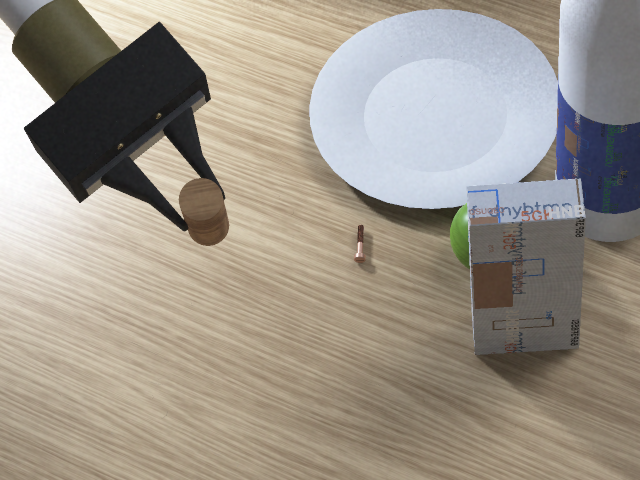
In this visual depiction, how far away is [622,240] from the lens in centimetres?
147.7

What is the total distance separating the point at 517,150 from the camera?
59.96 inches

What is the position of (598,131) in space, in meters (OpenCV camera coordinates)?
(0.206, -0.080, 1.362)

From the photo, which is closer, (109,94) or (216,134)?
(109,94)

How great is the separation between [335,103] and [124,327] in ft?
0.88

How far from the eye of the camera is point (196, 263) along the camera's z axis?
150.3 centimetres

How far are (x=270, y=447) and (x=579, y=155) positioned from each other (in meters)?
0.32

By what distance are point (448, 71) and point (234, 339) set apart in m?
0.31

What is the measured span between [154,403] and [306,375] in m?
0.12

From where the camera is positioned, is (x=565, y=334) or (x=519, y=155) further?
(x=519, y=155)

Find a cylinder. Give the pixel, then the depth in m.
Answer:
[204,211], 1.245 m

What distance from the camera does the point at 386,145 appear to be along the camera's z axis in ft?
5.08

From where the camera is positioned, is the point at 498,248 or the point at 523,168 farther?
the point at 523,168

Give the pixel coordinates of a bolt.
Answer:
(359,254)

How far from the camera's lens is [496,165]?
1518mm

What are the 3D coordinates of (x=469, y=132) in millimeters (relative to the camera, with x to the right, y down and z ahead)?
(126, -90, 1547)

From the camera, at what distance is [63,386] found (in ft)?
4.76

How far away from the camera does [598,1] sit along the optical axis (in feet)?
4.18

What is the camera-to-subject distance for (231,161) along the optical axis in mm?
1558
